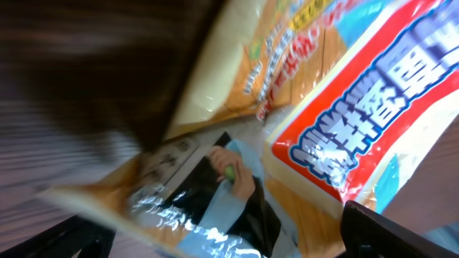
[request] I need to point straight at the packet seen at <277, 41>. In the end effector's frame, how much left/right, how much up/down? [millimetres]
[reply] right by 19; up by 64
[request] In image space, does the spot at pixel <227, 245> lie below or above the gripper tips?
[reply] below
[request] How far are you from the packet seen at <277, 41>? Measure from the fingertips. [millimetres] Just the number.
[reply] 70
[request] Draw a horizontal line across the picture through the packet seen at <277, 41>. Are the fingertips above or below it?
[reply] below
